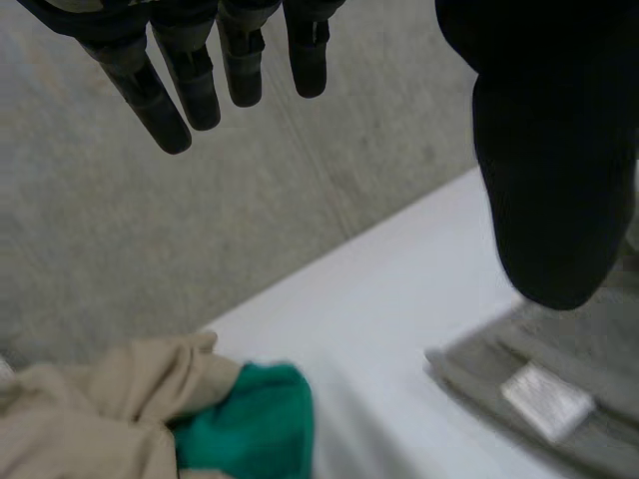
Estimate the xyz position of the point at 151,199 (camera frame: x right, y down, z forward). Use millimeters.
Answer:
(-246, -64, 568)

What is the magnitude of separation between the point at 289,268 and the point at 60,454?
1.381 ft

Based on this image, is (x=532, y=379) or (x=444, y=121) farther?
(x=444, y=121)

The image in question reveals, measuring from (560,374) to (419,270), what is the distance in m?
0.222

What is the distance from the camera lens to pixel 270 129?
24.03 inches

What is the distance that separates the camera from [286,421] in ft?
1.015

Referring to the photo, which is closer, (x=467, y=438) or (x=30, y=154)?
(x=467, y=438)

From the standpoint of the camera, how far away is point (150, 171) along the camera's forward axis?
0.561 m

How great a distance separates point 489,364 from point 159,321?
0.485 meters

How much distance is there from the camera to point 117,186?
549 millimetres

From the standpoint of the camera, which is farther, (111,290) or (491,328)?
(111,290)

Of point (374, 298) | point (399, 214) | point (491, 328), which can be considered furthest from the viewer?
point (399, 214)

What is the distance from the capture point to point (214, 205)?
1.965ft

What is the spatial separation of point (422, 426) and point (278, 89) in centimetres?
51.4

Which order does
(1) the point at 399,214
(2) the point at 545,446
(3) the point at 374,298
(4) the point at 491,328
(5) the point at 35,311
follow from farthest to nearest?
(1) the point at 399,214, (5) the point at 35,311, (3) the point at 374,298, (4) the point at 491,328, (2) the point at 545,446

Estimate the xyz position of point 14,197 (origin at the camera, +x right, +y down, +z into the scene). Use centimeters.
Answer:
(-40.3, -6.0, 51.1)

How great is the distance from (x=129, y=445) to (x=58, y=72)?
47.8 cm

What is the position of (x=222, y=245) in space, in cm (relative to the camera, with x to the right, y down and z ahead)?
(-15.4, 0.5, 61.3)

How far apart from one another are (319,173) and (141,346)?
1.258 ft

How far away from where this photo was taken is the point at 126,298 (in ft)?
1.897

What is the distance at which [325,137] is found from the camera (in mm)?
644

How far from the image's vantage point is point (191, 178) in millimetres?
581

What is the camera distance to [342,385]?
1.100 ft
